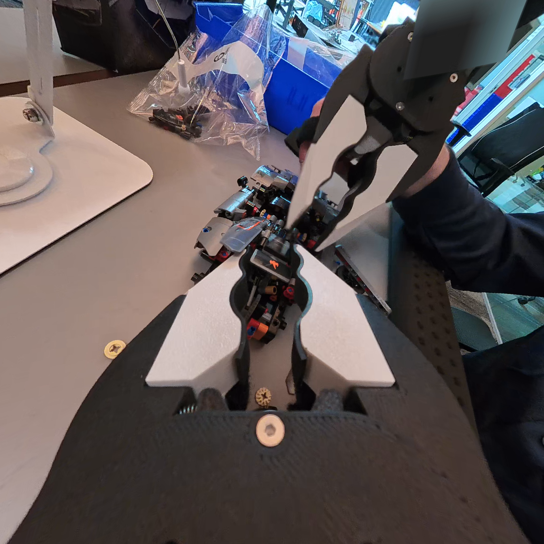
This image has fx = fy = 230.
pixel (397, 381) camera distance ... 6.3 cm
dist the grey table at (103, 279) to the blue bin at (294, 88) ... 42.2 cm
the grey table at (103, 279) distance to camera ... 18.5 cm
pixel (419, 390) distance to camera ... 6.0 cm
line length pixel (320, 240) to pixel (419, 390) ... 13.4 cm
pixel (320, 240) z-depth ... 18.2 cm
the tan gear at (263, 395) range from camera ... 18.4 cm
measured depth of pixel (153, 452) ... 4.6 cm
